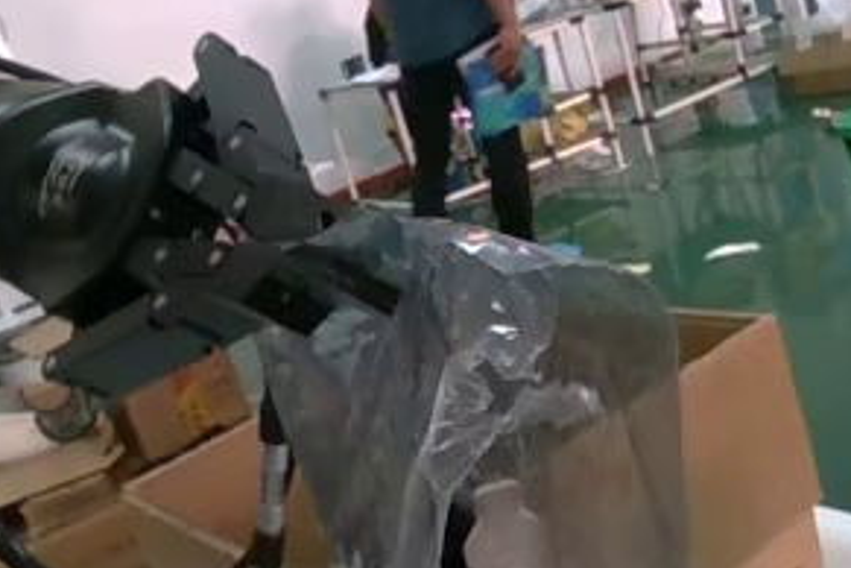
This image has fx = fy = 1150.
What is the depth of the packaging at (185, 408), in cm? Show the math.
Actual size ≈ 24.2 cm
Opposite edges: (124, 440), (238, 381)
Size in pixels = √((238 − 124)² + (440 − 381)²) = 128 px
Depth = focal length × actual size / size in pixels = 1150 × 24.2 / 128 = 217.4 cm
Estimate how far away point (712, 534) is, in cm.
60.4
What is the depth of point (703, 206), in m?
4.00
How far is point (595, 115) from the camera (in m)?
4.99
